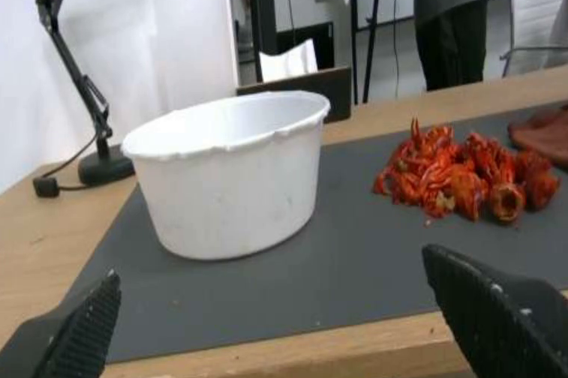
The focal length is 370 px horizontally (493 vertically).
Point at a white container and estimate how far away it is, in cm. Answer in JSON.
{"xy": [227, 168], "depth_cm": 32.5}
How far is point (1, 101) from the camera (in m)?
0.863
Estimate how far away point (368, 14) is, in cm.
259.3
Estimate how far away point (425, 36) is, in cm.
160.2
